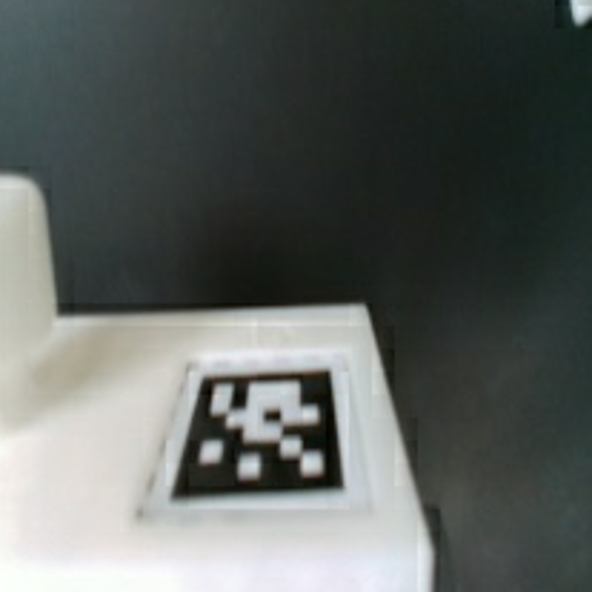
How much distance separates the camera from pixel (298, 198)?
I'd estimate 10.1 centimeters.
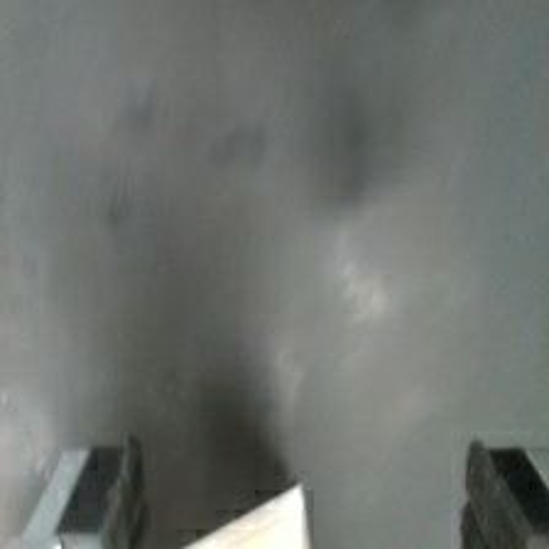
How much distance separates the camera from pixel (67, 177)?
I'd estimate 9.3 centimeters.
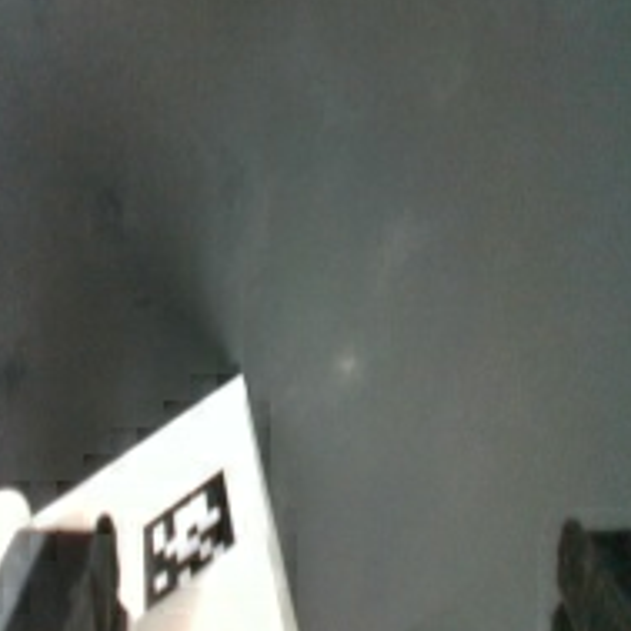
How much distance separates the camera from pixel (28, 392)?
I'd estimate 13.1 centimeters.
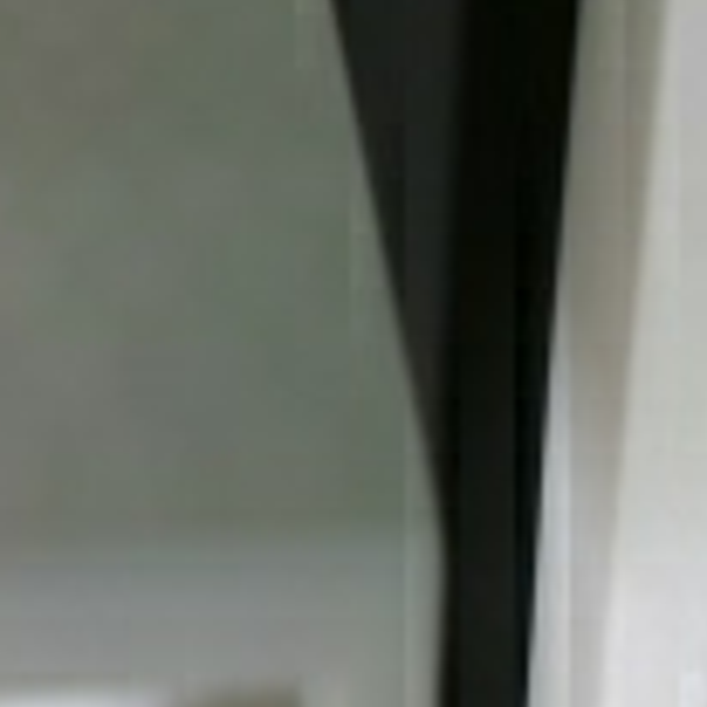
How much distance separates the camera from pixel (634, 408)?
I'd estimate 15.9 centimeters.
